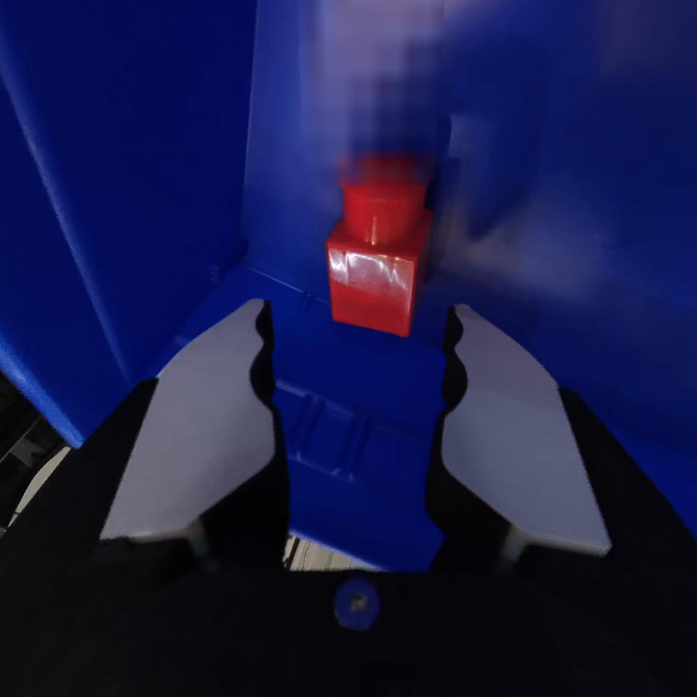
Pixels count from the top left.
Of the spot at pixel 171,523 and the spot at pixel 564,242, the one nearer the lens is the spot at pixel 171,523.
The depth of the spot at pixel 445,234 is 146 mm.
In camera coordinates, the spot at pixel 481,241 has a depth of 143 mm.
Of the pair the spot at pixel 166,555 and the spot at pixel 34,420, the one farther out is the spot at pixel 34,420.
